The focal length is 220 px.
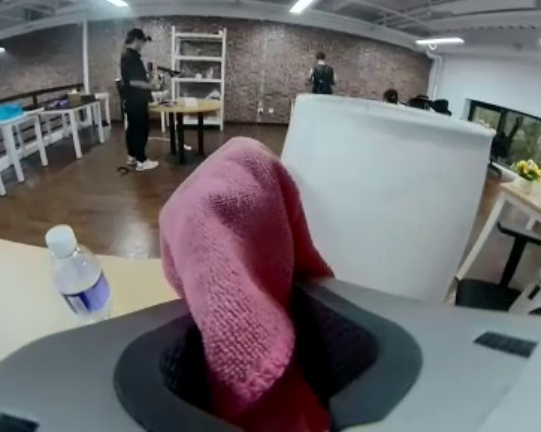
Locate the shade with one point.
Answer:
[386, 198]

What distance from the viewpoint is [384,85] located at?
453.2 cm

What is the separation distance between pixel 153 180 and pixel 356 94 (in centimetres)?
470.7

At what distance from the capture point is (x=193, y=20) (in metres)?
3.170

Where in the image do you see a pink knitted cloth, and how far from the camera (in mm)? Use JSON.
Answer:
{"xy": [236, 277], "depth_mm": 80}

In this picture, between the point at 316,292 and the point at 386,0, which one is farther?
the point at 386,0

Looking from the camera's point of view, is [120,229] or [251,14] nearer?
[120,229]

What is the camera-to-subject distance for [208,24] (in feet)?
10.751

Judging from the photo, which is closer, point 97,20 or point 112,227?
point 112,227

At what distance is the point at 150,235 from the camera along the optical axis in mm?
1643

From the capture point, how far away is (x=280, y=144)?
368.3 cm

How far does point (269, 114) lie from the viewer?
178.50 inches

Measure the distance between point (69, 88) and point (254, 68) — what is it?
390.2 centimetres

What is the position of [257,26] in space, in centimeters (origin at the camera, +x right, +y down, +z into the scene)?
(-22.4, -374.6, 346.9)

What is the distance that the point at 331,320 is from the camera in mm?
82

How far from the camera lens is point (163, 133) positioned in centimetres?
360.1

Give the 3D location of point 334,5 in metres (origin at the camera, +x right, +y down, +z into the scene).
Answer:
(1.284, -3.864, 2.992)

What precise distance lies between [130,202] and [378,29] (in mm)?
5818

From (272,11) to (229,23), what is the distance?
3.019 ft
